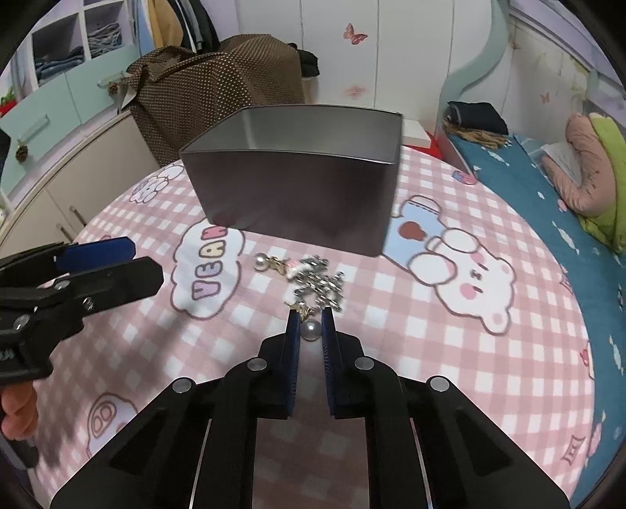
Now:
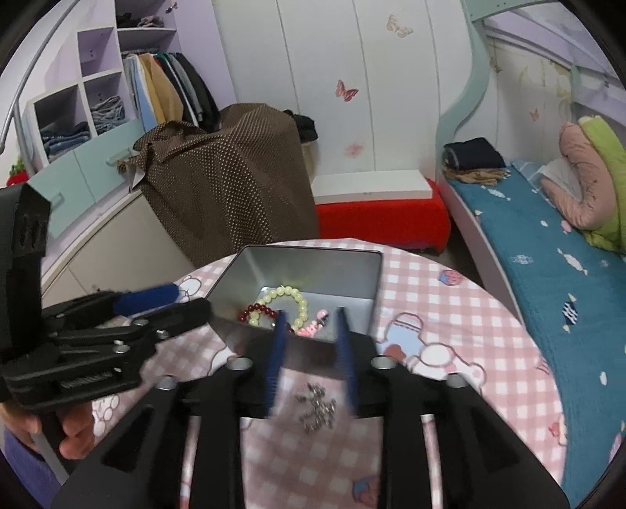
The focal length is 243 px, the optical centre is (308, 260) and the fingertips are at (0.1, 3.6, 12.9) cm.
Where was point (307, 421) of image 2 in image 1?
[303, 301]
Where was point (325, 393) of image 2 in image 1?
[329, 266]
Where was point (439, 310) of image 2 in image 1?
[456, 200]
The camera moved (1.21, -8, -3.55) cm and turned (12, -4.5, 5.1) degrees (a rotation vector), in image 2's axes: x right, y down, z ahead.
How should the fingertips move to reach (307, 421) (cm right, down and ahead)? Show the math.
In image 1: (303, 301)
Lens distortion: too large to triangulate
Depth: about 16.7 cm
Right of the camera: about -0.1 cm
Down from the camera: about 13.1 cm
Offset = (right, down, depth) - fingertips = (-0.1, 13.1, 16.7) - (0.1, 3.6, 12.9) = (-0.2, 9.5, 3.8) cm
Would closing now pinch that exact spot? no
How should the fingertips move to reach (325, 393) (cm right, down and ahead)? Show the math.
In image 1: (329, 266)
Lens distortion: too large to triangulate
Depth: about 18.5 cm
Right of the camera: about 1.5 cm
Down from the camera: about 11.4 cm
Offset = (right, down, depth) - fingertips = (1.5, 11.4, 18.5) - (0.1, 3.6, 12.9) = (1.4, 7.8, 5.6) cm
Would closing now pinch that exact spot? no
